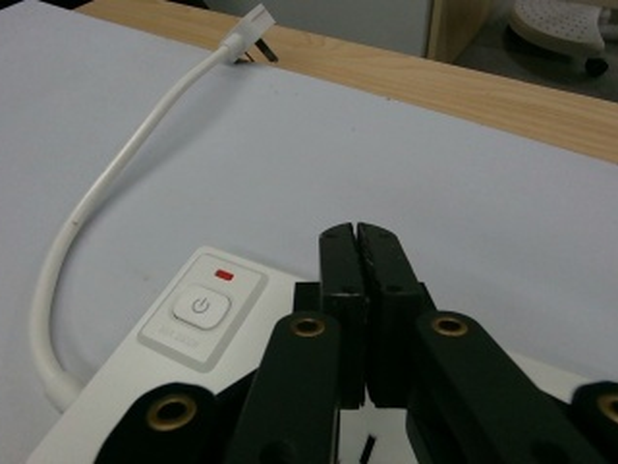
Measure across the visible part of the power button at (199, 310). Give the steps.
Actual span ≈ 1.2 cm
Edge pixels: (193, 325), (209, 290)
Span in the image = √((209 - 193)² + (325 - 290)²) = 38 px
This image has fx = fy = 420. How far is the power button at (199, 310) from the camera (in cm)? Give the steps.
Distance from the camera = focal length × actual span / span in the image = 420 × 1.2 / 38 = 13.3 cm
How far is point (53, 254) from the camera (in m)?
0.181
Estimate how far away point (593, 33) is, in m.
1.380
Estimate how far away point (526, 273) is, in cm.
16.9
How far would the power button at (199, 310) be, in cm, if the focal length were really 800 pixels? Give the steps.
Distance from the camera = focal length × actual span / span in the image = 800 × 1.2 / 38 = 25.3 cm
